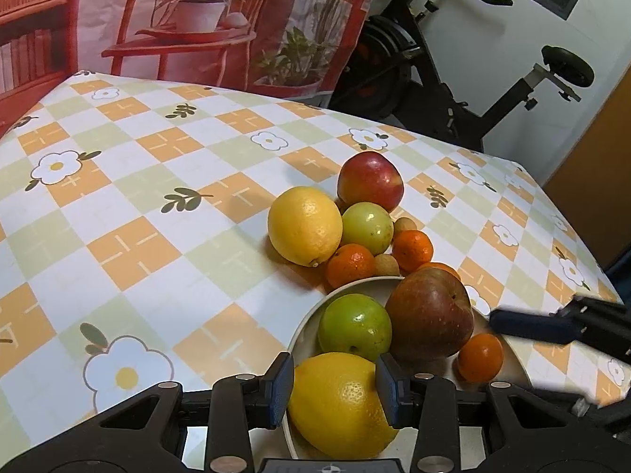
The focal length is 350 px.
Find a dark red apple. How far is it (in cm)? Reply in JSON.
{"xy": [428, 308], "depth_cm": 21.0}
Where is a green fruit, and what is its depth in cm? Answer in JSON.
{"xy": [355, 324], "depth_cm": 20.0}
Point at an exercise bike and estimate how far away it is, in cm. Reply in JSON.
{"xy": [376, 86], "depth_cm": 127.5}
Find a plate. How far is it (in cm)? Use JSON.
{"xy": [303, 346], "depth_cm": 20.5}
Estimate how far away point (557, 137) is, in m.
1.168
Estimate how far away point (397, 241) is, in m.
0.297
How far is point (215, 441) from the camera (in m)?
0.070
